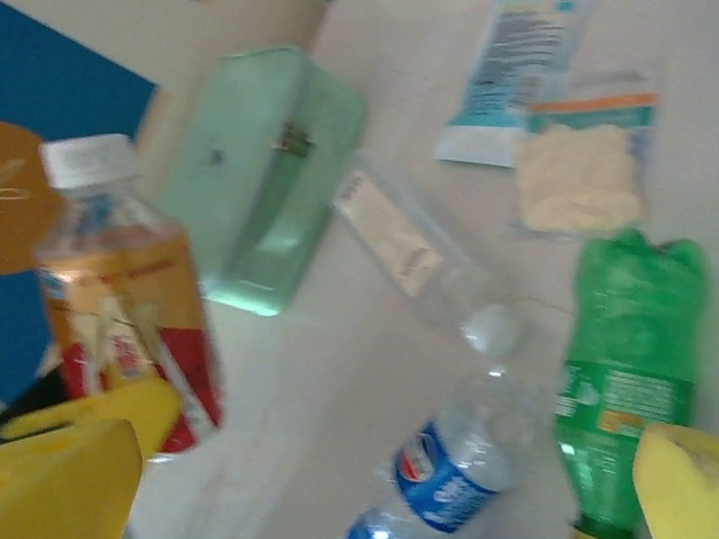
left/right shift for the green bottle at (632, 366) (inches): 4.3 right
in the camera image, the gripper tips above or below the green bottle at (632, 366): below
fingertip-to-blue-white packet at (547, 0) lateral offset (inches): 4.8 right
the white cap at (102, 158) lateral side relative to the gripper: left
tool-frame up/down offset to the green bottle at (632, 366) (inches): 2.8 down
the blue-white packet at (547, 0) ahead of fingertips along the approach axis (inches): 14.4
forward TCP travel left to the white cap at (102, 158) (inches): 4.6
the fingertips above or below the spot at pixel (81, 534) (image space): above
